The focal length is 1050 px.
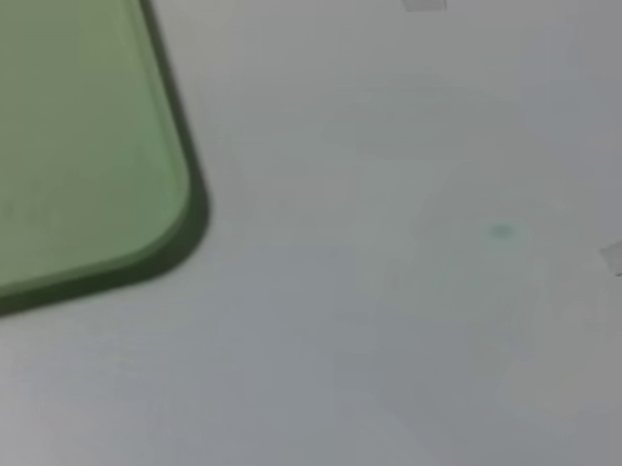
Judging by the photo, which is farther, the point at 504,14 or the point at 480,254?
the point at 504,14

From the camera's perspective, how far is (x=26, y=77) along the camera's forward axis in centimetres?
44.3

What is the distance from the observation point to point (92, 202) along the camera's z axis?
41.1 cm

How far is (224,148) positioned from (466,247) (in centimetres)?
10.6

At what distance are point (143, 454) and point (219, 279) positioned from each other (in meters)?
0.072

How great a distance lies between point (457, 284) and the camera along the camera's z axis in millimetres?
398

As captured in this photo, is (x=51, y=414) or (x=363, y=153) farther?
(x=363, y=153)

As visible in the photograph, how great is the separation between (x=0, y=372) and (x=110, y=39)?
0.153 metres

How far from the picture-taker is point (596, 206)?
1.367ft

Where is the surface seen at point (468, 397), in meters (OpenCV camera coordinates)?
(0.056, 0.058, 0.373)

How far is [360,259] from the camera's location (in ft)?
1.322

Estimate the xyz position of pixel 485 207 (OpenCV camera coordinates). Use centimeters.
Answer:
(6.9, -1.0, 41.6)

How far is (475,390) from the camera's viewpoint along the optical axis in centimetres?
37.5

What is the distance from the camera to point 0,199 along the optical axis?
412mm

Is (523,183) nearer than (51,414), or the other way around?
(51,414)

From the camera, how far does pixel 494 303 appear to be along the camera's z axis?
1.290 ft

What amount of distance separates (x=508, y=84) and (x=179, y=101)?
0.454 ft

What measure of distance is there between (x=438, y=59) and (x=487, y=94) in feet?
0.089

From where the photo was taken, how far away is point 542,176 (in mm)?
424

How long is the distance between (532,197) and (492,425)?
0.099 meters

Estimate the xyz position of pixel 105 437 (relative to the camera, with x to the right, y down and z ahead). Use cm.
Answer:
(-7.1, 7.0, 36.6)
